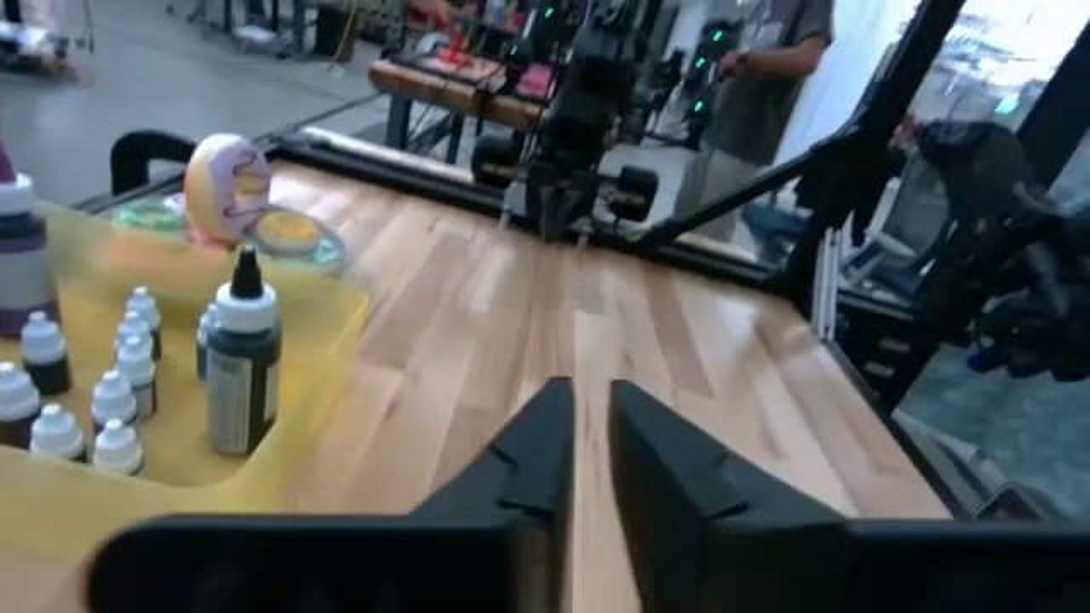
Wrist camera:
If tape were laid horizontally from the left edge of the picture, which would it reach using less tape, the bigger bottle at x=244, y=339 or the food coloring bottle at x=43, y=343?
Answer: The food coloring bottle.
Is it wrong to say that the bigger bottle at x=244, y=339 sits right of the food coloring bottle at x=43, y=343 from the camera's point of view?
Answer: No.
